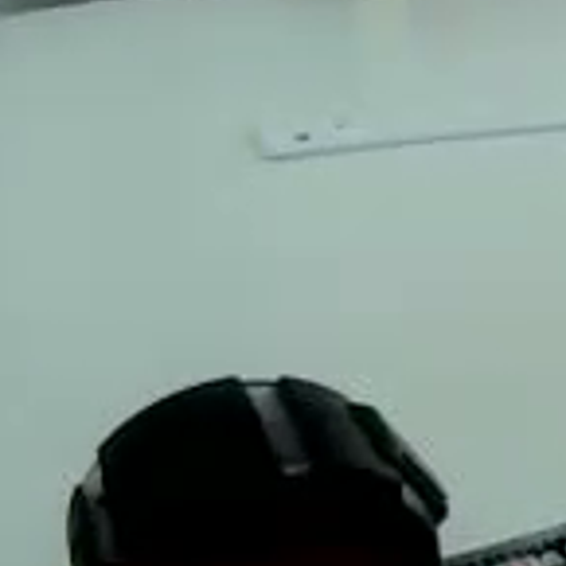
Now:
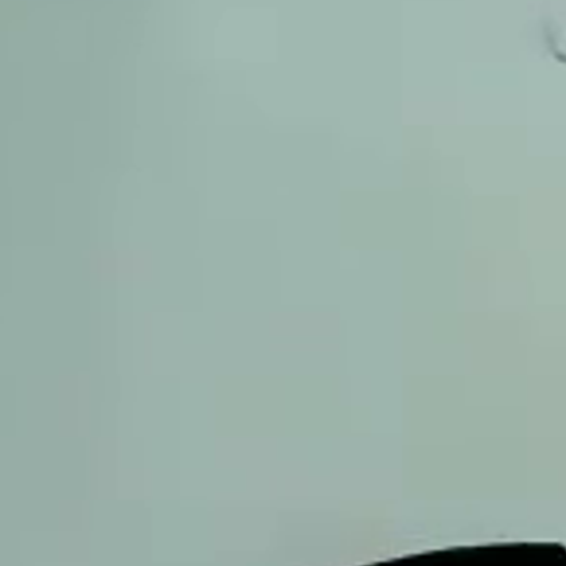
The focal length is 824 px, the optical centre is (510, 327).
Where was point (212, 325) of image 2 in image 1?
[41, 400]
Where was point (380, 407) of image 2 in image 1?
hidden
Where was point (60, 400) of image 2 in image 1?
out of view
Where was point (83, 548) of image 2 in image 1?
out of view
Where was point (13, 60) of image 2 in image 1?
out of view
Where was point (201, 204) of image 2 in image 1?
[12, 325]
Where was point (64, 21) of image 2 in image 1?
out of view
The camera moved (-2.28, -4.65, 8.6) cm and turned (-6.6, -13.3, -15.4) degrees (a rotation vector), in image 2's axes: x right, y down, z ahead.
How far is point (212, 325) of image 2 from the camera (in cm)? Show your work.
Match in image 1: (41, 400)
Lens distortion: too large to triangulate
Estimated depth: about 23.6 cm
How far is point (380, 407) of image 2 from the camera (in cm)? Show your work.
Match in image 1: hidden, so can't triangulate
Estimated depth: about 22.4 cm
